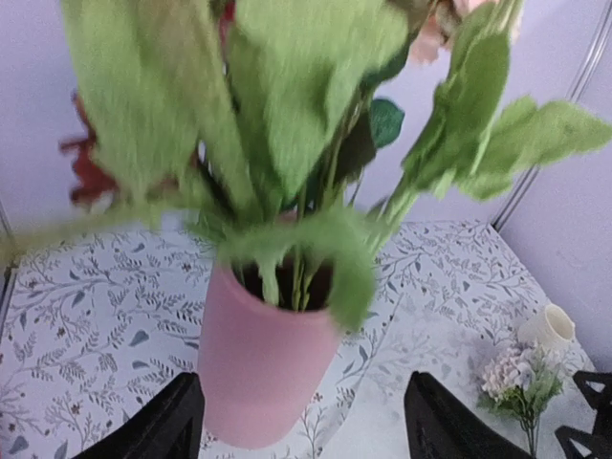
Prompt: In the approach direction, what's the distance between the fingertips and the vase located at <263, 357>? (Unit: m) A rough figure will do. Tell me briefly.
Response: That'd be 0.06 m.

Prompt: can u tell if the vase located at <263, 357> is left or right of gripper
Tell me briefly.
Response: Left, I think.

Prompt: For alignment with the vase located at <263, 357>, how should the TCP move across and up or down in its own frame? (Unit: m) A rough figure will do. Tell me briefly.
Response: The gripper should go 0.02 m left and 0.05 m down.

